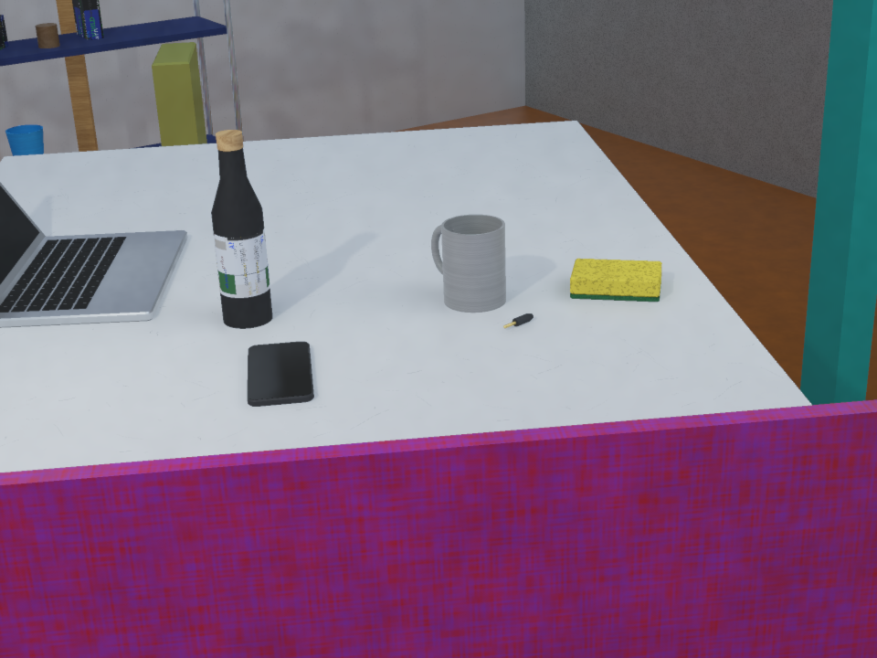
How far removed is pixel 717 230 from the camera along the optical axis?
13.841 feet

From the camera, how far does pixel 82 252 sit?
1767 mm

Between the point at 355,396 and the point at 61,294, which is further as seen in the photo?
the point at 61,294

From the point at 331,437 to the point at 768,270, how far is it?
2840 mm

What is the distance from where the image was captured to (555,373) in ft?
4.579

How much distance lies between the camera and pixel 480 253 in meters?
1.528

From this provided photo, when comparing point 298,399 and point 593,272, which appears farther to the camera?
point 593,272

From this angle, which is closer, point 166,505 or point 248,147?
point 166,505

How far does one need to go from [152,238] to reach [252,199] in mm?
371

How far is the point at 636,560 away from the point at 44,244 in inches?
42.59

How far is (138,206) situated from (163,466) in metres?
1.076

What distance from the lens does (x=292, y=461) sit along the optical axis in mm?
986

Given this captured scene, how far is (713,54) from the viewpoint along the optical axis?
15.579 ft

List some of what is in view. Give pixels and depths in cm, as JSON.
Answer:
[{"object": "bottle", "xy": [239, 239], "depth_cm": 149.3}, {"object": "phone", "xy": [280, 374], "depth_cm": 139.9}]

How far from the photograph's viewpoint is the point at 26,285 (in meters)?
1.661

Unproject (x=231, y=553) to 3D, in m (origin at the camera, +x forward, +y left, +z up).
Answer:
(1.012, 0.162, -0.176)

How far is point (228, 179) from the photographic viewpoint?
1.479 m

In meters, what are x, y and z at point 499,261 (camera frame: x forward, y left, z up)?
(1.546, -0.073, 0.081)
